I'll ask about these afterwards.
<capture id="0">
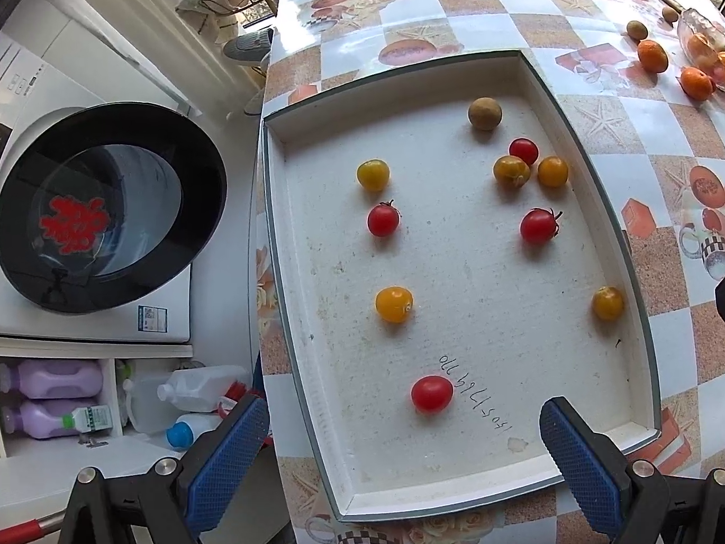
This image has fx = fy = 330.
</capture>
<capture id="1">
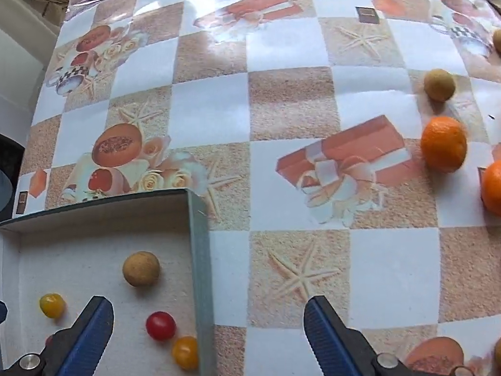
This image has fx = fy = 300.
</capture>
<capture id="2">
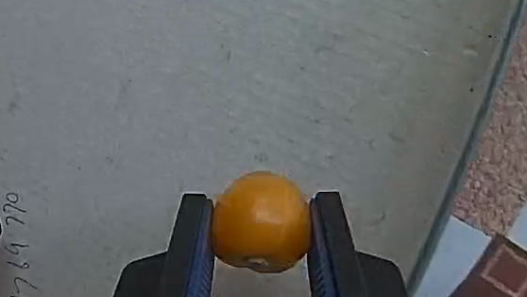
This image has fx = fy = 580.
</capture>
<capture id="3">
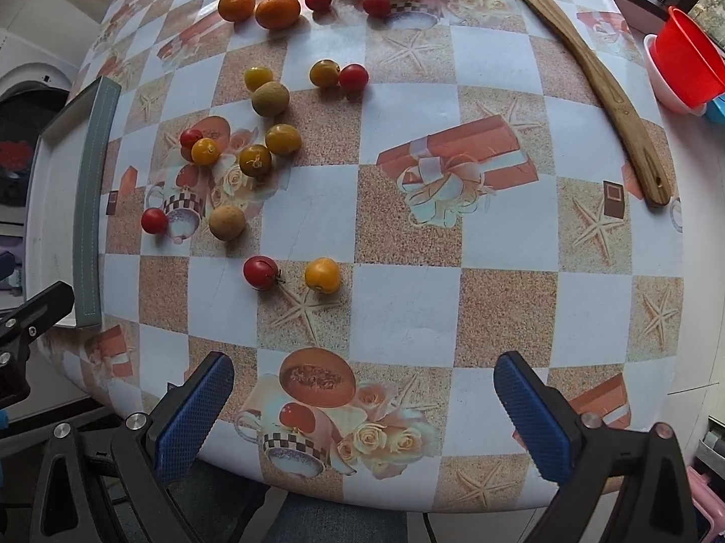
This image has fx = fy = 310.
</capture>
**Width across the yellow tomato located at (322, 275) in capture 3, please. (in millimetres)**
roughly 22 mm

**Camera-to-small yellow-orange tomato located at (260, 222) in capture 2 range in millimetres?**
roughly 107 mm

